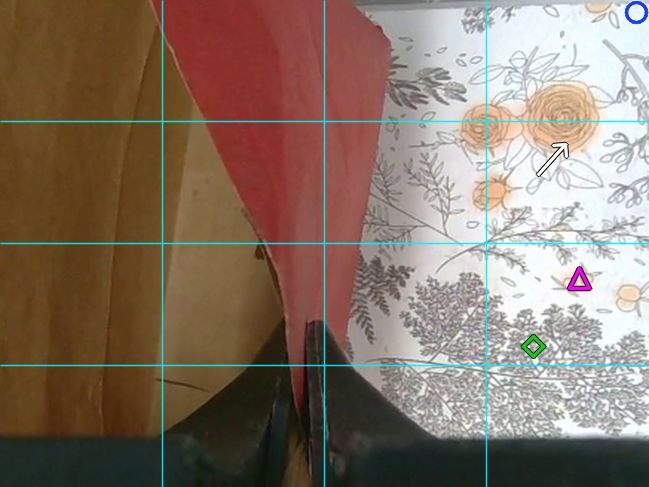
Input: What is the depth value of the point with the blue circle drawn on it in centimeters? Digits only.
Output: 31.5
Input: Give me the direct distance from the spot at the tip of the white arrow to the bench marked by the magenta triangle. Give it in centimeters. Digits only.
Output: 7.5
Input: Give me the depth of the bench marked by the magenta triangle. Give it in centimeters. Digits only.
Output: 32.2
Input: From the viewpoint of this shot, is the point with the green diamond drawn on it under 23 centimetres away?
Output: no
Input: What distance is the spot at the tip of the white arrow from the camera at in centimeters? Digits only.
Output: 32.6
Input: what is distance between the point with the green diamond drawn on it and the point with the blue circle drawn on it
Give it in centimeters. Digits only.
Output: 19.1
